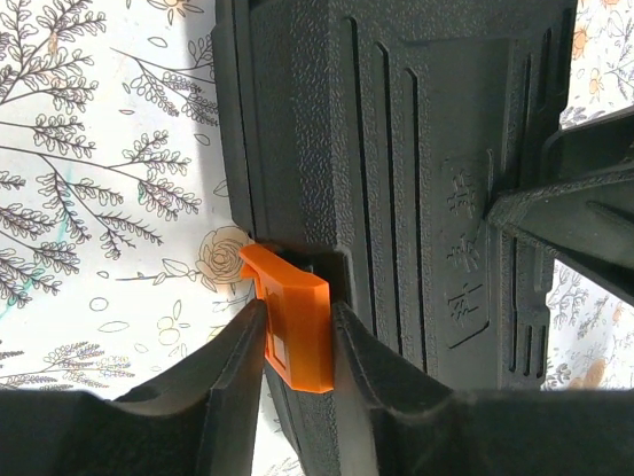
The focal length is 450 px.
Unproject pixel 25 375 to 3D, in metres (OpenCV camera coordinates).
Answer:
(-0.106, 0.050, 0.156)

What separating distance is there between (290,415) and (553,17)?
0.193m

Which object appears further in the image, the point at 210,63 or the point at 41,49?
the point at 210,63

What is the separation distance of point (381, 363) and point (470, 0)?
0.413ft

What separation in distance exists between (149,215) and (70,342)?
0.183 ft

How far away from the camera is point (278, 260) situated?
14.7 cm

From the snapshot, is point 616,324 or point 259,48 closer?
point 259,48

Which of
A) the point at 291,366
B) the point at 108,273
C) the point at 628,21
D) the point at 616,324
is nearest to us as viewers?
the point at 291,366

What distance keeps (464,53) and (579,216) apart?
0.245 feet

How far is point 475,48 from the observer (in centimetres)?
15.7

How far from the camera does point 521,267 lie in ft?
0.661

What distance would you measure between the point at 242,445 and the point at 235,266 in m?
0.109

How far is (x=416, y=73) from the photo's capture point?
143 mm

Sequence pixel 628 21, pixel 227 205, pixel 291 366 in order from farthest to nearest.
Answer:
pixel 628 21 → pixel 227 205 → pixel 291 366

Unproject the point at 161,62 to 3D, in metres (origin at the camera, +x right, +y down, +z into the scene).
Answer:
(-0.056, -0.063, 0.160)

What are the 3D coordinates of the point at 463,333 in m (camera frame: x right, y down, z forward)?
(0.061, 0.040, 0.185)

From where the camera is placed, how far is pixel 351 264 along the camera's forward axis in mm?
144

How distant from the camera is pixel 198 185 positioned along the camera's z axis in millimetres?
178

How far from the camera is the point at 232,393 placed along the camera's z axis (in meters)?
0.078

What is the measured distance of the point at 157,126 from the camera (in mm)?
164

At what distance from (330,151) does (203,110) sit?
68 millimetres

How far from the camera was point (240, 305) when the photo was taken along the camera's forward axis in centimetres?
20.0

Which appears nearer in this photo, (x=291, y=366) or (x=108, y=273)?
(x=291, y=366)
